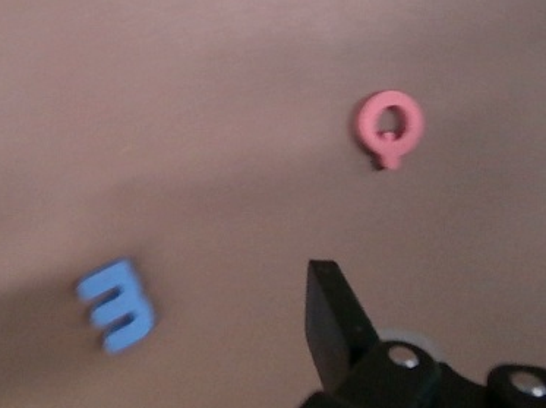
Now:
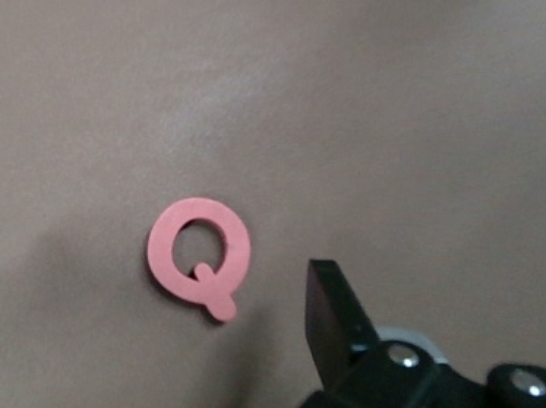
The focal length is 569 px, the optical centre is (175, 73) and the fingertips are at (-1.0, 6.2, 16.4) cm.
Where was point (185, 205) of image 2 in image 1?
[385, 95]
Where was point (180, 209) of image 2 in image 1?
[382, 97]
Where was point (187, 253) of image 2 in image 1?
[380, 124]
